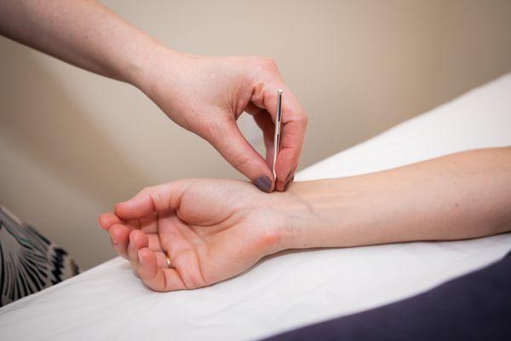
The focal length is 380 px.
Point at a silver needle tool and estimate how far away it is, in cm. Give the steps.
Position in the image: (278, 129)
Endpoints: (275, 180), (280, 89)
Apparent size = √((280 − 275)² + (180 − 89)²) = 91 px
Actual size ≈ 6.7 cm
Distance from the camera = focal length × actual size / apparent size = 380 × 6.7 / 91 = 28.0 cm
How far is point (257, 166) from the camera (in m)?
0.283
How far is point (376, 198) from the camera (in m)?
0.276
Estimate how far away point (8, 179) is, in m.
0.385
